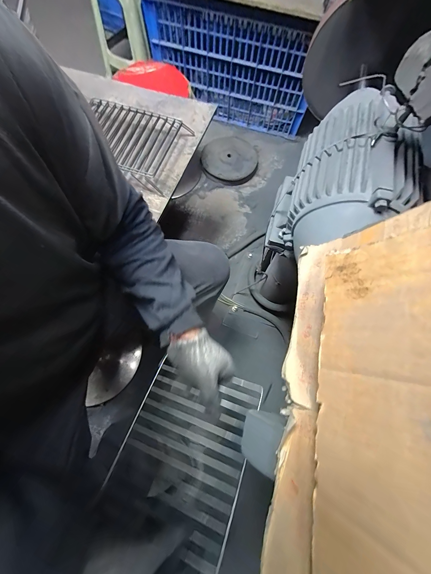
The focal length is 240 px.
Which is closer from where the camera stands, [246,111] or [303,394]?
[303,394]

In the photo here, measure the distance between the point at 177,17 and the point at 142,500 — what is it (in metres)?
1.585

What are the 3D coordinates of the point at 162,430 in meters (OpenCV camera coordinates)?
(-0.083, 0.227, 0.377)

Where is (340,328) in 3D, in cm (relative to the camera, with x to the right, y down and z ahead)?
(10.0, 3.4, 19.2)

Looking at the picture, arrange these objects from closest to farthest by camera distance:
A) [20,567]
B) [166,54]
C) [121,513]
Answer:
[20,567]
[121,513]
[166,54]

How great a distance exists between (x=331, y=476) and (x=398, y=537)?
43 millimetres

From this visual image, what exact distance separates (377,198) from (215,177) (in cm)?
97.6

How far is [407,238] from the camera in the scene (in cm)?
16.9

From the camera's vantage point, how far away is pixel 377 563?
13.5 centimetres

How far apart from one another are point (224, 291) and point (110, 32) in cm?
188.3

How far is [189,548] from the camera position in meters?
0.303

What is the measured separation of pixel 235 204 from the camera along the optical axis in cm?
116.5

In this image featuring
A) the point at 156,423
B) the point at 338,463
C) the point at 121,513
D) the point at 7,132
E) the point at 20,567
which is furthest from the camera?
the point at 156,423

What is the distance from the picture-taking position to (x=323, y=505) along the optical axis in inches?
6.64

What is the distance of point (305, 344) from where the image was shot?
10.18 inches

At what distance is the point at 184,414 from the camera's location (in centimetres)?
38.6

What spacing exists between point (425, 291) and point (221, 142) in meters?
1.363

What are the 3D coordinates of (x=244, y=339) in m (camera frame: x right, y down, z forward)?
(0.113, 0.207, 0.934)

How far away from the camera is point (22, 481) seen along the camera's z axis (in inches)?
12.23

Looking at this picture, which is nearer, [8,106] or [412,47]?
[8,106]

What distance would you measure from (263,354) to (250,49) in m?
1.291

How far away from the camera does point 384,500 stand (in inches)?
5.43

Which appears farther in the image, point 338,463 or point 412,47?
point 412,47
